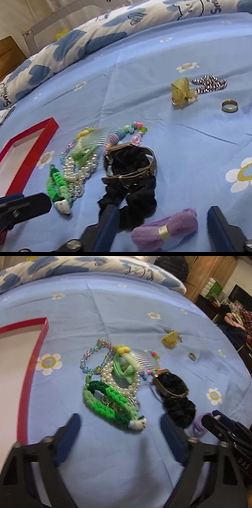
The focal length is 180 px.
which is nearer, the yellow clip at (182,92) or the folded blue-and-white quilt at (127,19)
yellow clip
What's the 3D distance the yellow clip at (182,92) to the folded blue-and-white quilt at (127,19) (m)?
0.750
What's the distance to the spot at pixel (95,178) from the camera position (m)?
0.215
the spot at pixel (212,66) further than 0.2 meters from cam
Yes.
